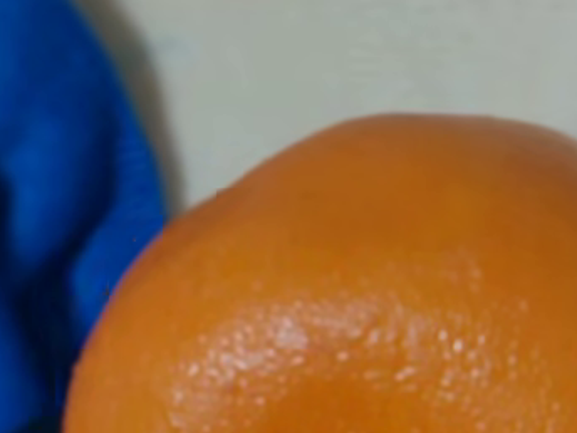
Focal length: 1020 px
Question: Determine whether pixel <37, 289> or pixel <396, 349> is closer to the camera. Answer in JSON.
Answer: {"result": "pixel <396, 349>"}

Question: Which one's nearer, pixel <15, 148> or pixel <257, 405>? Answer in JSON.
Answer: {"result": "pixel <257, 405>"}

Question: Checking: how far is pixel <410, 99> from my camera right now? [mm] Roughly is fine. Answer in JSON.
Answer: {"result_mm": 191}

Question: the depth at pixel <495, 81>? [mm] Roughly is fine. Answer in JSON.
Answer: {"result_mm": 189}

